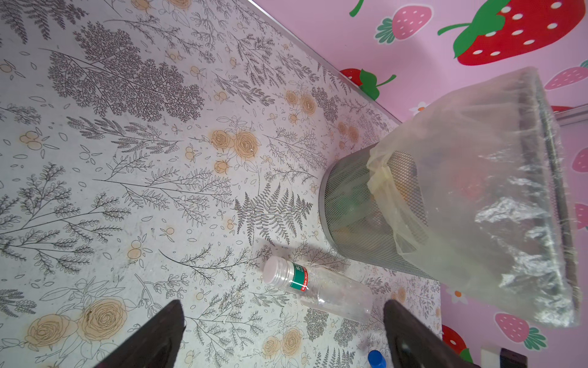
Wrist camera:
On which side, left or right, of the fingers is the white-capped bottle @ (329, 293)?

right

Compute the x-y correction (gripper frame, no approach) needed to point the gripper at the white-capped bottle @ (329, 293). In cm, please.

6.5 cm right, 18.3 cm down

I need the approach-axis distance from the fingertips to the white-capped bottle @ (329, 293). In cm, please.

15.1 cm

